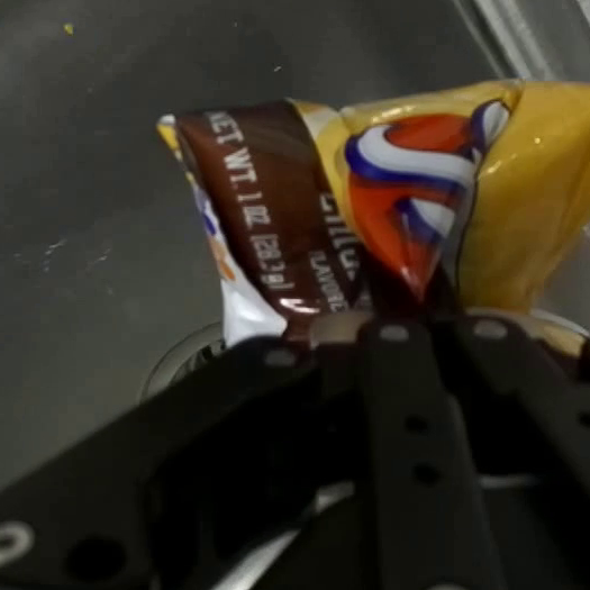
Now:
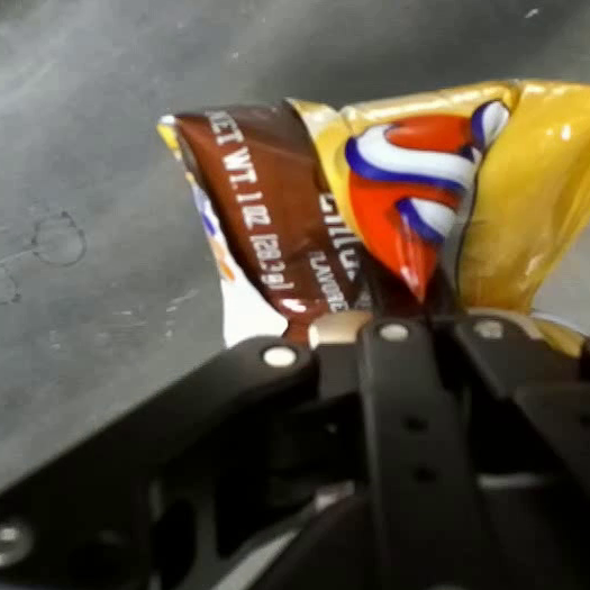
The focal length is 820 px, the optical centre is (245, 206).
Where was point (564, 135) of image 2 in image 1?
moved
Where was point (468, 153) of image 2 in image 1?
moved
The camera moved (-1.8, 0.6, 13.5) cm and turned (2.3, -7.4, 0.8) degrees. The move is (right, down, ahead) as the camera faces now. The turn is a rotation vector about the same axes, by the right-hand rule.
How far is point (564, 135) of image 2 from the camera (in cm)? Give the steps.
Same point in image 1: it moved, so can't triangulate
Depth by eye ≈ 14.5 cm
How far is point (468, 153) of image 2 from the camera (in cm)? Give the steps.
Same point in image 1: it moved, so can't triangulate
Depth by eye ≈ 14.6 cm
